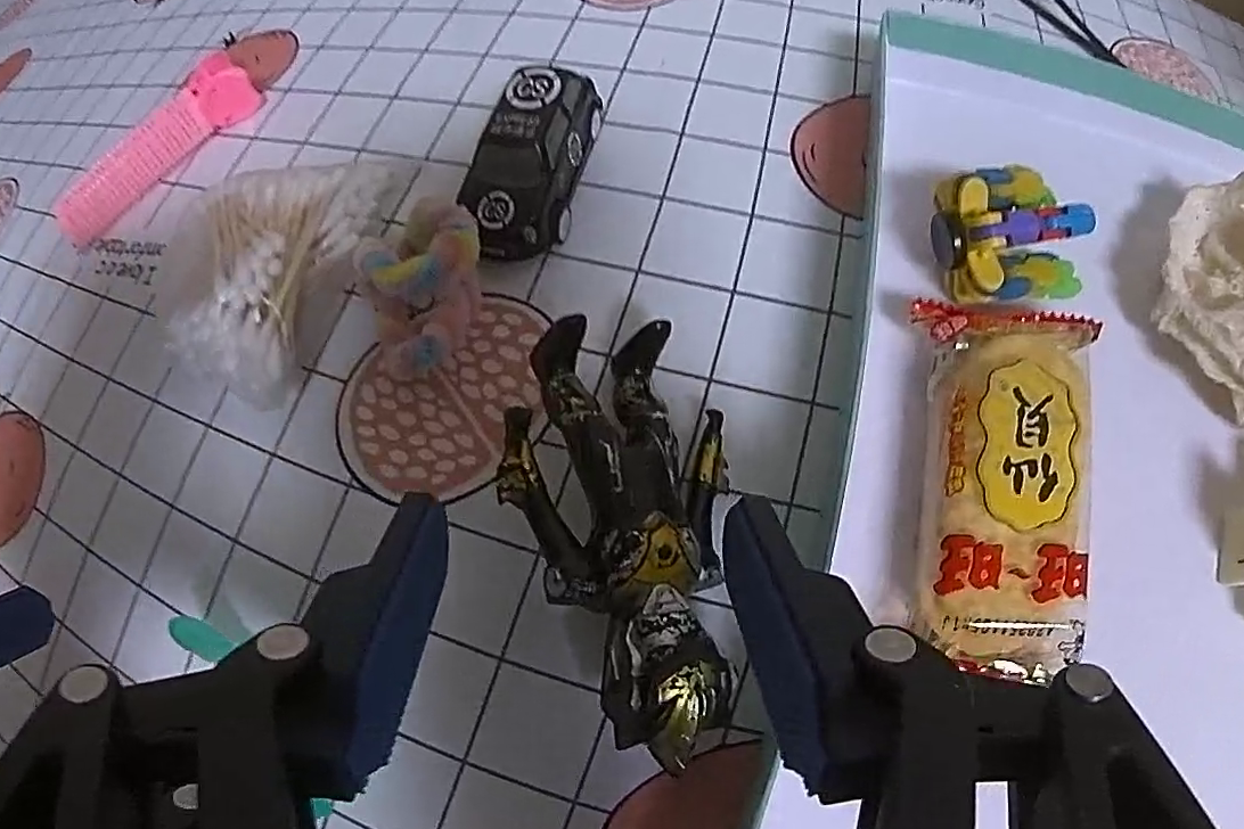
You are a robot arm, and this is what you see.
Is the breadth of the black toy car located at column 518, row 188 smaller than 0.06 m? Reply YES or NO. YES
